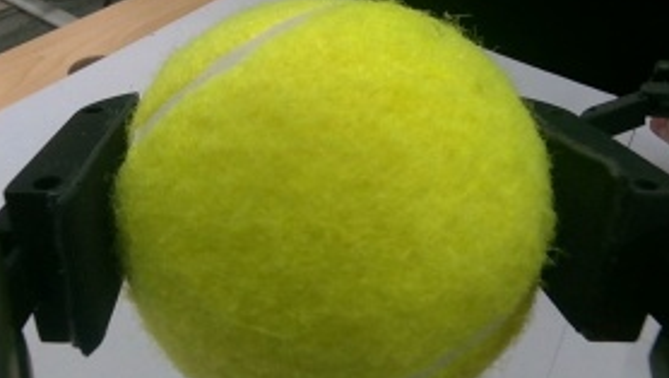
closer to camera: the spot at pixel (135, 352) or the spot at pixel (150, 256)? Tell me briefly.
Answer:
The spot at pixel (150, 256), it seems.
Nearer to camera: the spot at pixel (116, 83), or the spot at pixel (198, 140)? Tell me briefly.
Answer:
It looks like the spot at pixel (198, 140) is nearer.
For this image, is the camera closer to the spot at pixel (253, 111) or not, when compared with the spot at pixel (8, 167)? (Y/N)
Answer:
Y
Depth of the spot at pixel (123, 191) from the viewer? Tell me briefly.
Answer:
That's 8.2 cm.
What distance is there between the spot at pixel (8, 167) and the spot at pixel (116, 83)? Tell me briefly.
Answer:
Roughly 11.4 cm.
